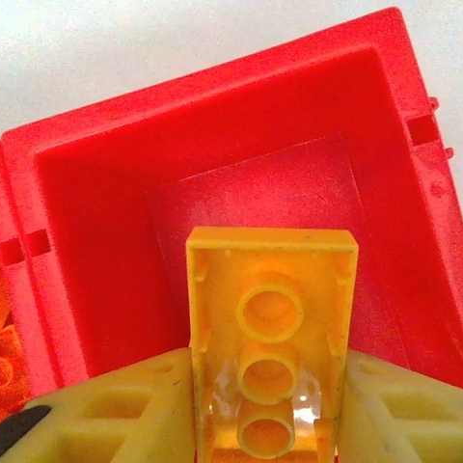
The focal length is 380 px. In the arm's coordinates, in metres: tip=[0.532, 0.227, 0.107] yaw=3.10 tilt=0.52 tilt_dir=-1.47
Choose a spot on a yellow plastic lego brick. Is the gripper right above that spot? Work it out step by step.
Yellow plastic lego brick: at (271, 289)
Where the gripper would land: (266, 367)
Offset right in the image ≈ 0.002 m
Offset up in the image ≈ 0.021 m
Image right, in the arm's axes = (cos(yaw), sin(yaw)) = (cos(3.10), sin(3.10)) = (-0.999, 0.042)
Image up, in the arm's axes = (-sin(yaw), cos(yaw)) = (-0.042, -0.999)
Move = offset right · image right + offset up · image up = 0.002 · (-0.999, 0.042) + 0.021 · (-0.042, -0.999) = (-0.003, -0.021) m
New position = tip + move = (0.532, 0.227) + (-0.003, -0.021) = (0.529, 0.206) m
Length of the move = √((-0.003)² + (-0.021)²) = 0.021 m
Lined up (within 0.02 m)? 0.021 ≥ 0.02, so no
